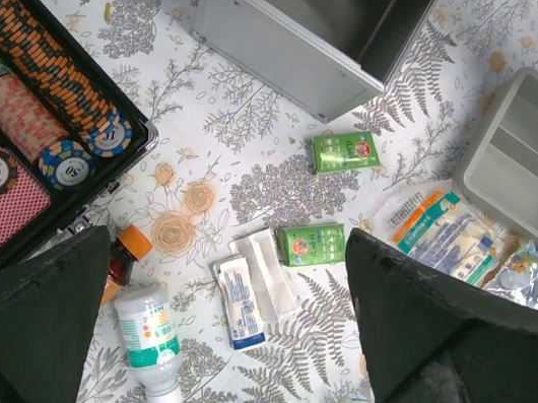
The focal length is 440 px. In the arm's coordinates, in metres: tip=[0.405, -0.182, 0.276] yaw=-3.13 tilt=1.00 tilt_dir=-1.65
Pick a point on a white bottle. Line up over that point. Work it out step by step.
White bottle: pixel (146, 339)
Where the gripper would land: (185, 235)
Error right in the picture ≈ -0.032 m
Error up in the picture ≈ -0.084 m
Picture right, in the arm's axes = (cos(yaw), sin(yaw)) = (cos(-3.13), sin(-3.13)) = (-1.000, -0.012)
Picture up, in the arm's axes = (-sin(yaw), cos(yaw)) = (0.012, -1.000)
Move = error right × picture right + error up × picture up = -0.032 × (-1.000, -0.012) + (-0.084) × (0.012, -1.000) = (0.031, 0.084) m
Goal = tip + move = (0.405, -0.182) + (0.031, 0.084) = (0.436, -0.098) m
Length of the move = √(0.031² + 0.084²) = 0.090 m
Lined up to begin with (within 0.02 m)? 0.090 ≥ 0.02, so no
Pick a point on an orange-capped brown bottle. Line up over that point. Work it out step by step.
Orange-capped brown bottle: pixel (124, 249)
Where the gripper would land: (185, 235)
Error right in the picture ≈ -0.052 m
Error up in the picture ≈ -0.012 m
Picture right, in the arm's axes = (cos(yaw), sin(yaw)) = (cos(-3.13), sin(-3.13)) = (-1.000, -0.012)
Picture up, in the arm's axes = (-sin(yaw), cos(yaw)) = (0.012, -1.000)
Move = error right × picture right + error up × picture up = -0.052 × (-1.000, -0.012) + (-0.012) × (0.012, -1.000) = (0.052, 0.013) m
Goal = tip + move = (0.405, -0.182) + (0.052, 0.013) = (0.457, -0.169) m
Length of the move = √(0.052² + 0.013²) = 0.054 m
Lined up to begin with (within 0.02 m)? 0.054 ≥ 0.02, so no
